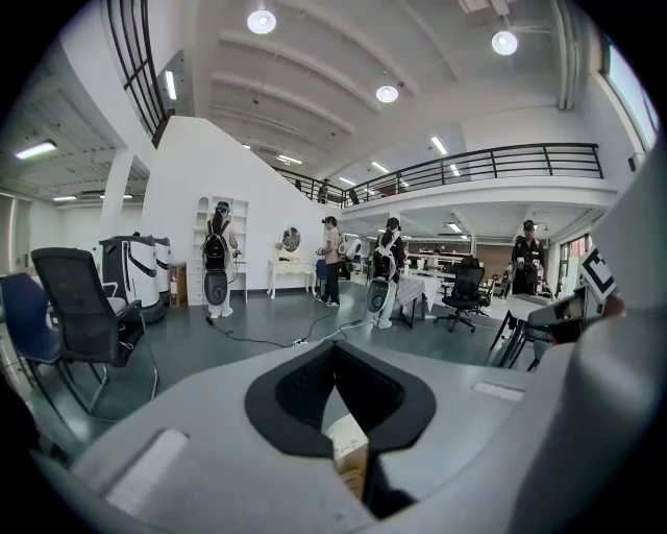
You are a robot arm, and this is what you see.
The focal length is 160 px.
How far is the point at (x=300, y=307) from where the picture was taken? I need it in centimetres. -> ~271.1 centimetres.
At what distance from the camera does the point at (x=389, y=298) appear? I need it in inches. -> ~81.3 inches.
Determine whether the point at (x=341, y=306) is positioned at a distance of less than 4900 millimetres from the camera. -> Yep.
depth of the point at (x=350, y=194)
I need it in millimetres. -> ~6230 millimetres.
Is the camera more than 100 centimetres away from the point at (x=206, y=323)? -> Yep.
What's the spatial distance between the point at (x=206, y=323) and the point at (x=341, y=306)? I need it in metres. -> ~2.223 metres.
